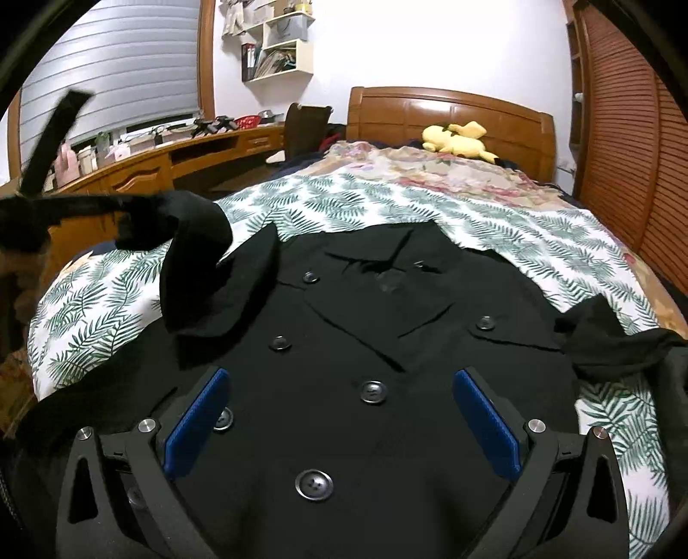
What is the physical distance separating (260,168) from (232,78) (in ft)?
2.71

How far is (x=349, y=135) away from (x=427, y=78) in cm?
69.7

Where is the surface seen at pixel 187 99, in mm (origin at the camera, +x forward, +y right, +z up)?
(1191, -1006, 1207)

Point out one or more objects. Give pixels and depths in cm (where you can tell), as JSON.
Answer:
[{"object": "polished wooden headboard", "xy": [451, 118], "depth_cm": 136.9}, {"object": "dark chair", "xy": [303, 129]}, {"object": "floral cover", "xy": [430, 172]}, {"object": "grey roller shutter", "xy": [116, 65]}, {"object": "white wall", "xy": [430, 47]}]

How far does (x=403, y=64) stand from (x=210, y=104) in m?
1.34

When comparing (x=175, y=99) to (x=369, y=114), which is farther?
(x=369, y=114)

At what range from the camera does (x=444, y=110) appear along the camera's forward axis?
1.36 m

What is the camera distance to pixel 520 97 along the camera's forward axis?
109.2 cm

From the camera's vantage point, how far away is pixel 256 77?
1507mm

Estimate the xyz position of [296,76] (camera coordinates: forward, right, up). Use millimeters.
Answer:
(1506, -338, 1539)

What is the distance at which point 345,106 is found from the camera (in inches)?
63.42

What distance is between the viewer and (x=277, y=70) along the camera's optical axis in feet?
4.81

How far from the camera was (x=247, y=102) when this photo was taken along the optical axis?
1.60m

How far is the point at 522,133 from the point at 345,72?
4.202ft

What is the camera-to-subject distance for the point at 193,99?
4.039ft

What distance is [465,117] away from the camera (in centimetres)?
132.3
